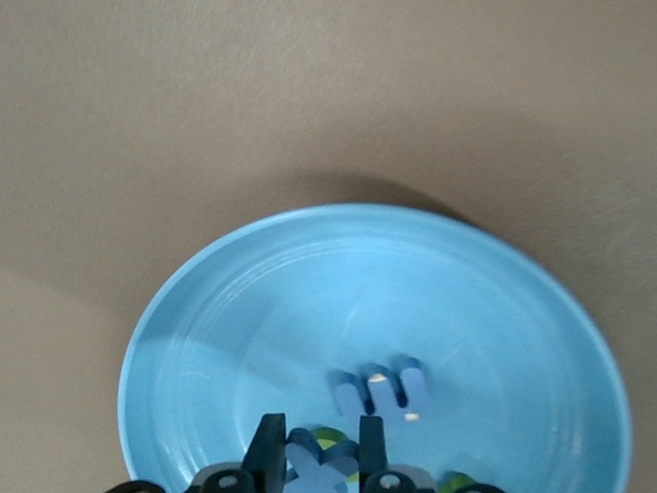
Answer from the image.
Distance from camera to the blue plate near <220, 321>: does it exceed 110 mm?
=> Yes
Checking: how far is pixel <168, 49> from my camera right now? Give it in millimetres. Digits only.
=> 189
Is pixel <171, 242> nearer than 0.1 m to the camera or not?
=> No
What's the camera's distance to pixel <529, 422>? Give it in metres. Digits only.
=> 0.194
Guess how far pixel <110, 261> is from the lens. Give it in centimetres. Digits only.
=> 21.4
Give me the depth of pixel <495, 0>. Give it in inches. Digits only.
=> 6.6
